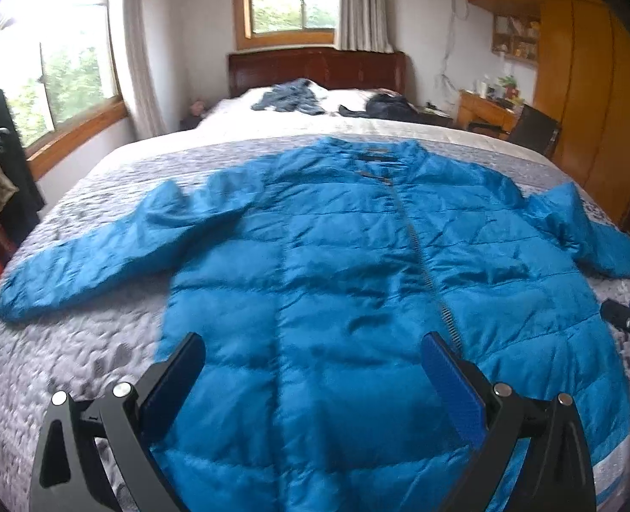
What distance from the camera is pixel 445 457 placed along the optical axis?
11.7 cm

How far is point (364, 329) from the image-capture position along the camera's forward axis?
0.612 feet

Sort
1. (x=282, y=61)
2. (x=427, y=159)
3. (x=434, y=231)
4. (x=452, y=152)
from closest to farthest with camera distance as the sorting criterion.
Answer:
1. (x=434, y=231)
2. (x=427, y=159)
3. (x=452, y=152)
4. (x=282, y=61)

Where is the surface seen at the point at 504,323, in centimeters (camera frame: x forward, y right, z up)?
(17.4, 16.0, -5.5)

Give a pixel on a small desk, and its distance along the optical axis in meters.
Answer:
(482, 107), 1.927 meters

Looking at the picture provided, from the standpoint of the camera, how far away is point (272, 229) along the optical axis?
0.904 ft

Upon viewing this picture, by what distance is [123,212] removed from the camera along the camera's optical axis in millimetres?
341

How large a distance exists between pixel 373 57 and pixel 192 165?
2571 mm

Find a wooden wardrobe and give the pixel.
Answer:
[589, 90]

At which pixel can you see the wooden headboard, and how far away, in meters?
(316, 68), 2.157 meters

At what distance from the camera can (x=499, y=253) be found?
0.25 m

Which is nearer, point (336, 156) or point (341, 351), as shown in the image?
point (341, 351)

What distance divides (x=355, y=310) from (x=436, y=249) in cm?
11.9

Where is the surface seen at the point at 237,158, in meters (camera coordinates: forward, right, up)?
(0.450, -0.142, 0.180)

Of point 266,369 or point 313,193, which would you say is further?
point 313,193

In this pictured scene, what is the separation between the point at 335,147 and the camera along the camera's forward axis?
0.42 meters

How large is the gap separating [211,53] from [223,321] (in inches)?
117.73

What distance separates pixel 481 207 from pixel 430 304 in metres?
0.21

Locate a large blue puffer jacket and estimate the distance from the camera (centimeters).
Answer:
[333,256], 24.1 centimeters

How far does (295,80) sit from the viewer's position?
2227mm

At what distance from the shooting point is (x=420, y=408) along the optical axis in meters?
0.14

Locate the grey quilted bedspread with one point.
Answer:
(77,359)
